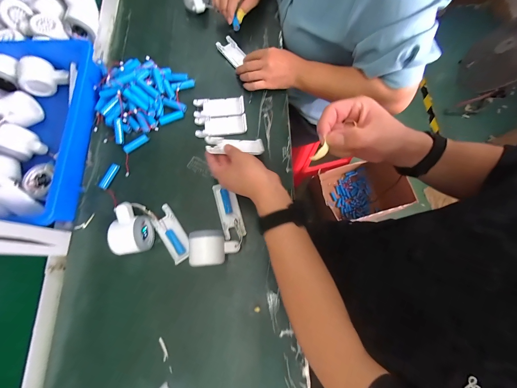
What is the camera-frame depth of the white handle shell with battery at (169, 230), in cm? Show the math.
Edge pixels: (161, 208), (188, 255)
True span across the view ≈ 10.1 cm
Apparent span = √((188 - 161)² + (255 - 208)²) = 54 px
Focal length ≈ 230 px
Depth = focal length · true span / apparent span = 230 · 10.1 / 54 = 43.0 cm
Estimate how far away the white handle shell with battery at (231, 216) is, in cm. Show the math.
Edge pixels: (216, 184), (230, 240)
True span across the view ≈ 10.5 cm
Apparent span = √((230 - 216)² + (240 - 184)²) = 58 px
Depth = focal length · true span / apparent span = 230 · 10.5 / 58 = 41.6 cm
